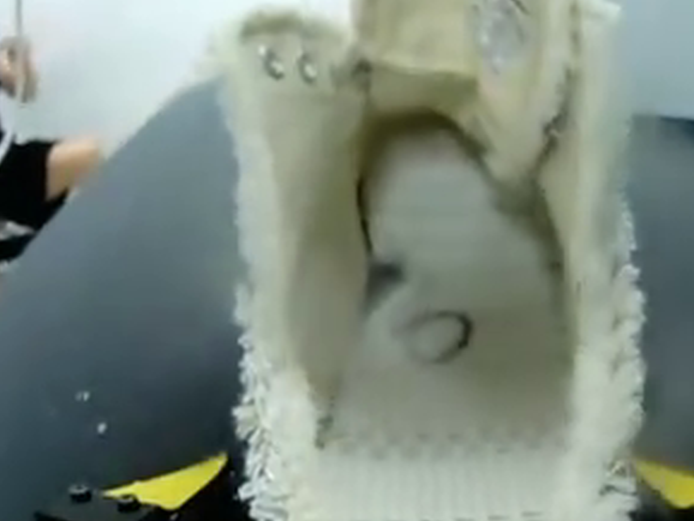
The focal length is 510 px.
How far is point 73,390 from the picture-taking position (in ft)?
0.507

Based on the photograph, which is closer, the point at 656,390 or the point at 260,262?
the point at 260,262

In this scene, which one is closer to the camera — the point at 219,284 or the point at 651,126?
the point at 219,284

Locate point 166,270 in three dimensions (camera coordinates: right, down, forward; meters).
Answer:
(-0.078, 0.003, 0.210)

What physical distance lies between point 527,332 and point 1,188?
4.808 ft

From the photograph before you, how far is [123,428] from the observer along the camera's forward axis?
0.139 meters

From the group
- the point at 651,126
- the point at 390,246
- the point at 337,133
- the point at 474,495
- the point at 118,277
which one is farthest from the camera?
the point at 651,126

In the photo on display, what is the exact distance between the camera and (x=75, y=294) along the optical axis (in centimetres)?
20.4

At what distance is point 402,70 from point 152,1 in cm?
159.8

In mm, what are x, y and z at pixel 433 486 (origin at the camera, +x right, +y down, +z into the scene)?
(17, 48, 100)

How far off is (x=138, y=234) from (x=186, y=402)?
4.93 inches

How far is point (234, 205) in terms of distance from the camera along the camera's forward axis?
25.3 cm

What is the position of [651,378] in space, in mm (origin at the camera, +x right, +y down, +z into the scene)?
(92, 35, 132)

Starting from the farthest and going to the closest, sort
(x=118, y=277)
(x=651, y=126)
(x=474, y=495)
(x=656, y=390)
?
(x=651, y=126) > (x=118, y=277) > (x=656, y=390) > (x=474, y=495)

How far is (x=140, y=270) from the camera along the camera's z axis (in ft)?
0.698

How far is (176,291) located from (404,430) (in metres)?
0.118

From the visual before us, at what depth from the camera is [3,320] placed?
19.5 centimetres

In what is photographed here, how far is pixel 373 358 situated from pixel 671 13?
0.348 meters

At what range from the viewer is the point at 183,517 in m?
0.081

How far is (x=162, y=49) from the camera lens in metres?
1.493

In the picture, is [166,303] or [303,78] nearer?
[303,78]

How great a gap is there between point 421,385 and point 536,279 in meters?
0.056

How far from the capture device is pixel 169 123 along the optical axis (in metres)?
0.411
